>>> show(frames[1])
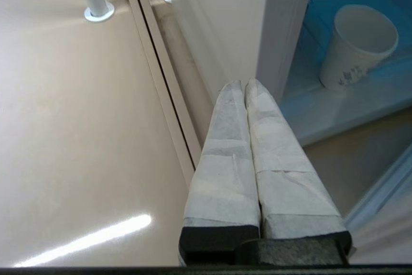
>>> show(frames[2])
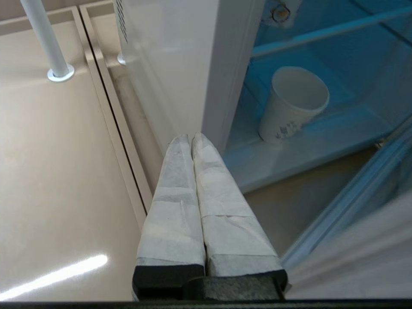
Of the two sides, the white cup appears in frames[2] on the right.
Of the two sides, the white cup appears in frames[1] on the right.
